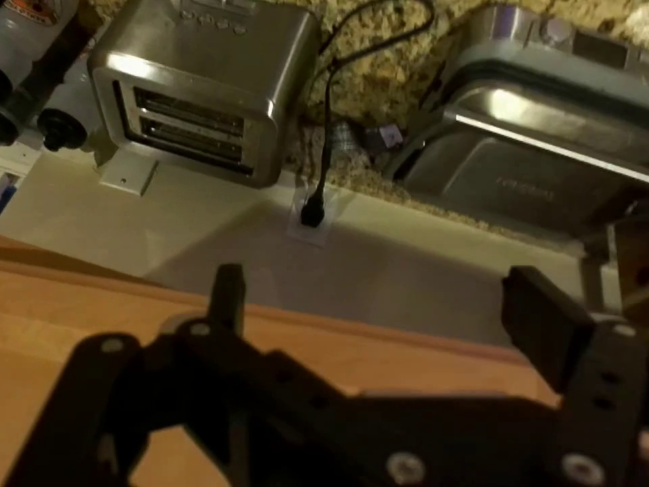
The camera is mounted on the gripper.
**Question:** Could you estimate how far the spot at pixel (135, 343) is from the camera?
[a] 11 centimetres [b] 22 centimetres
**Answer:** [a]

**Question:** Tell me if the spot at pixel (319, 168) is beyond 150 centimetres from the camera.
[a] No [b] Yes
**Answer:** [a]

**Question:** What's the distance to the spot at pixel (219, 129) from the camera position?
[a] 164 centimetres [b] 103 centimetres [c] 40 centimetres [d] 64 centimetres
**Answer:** [d]

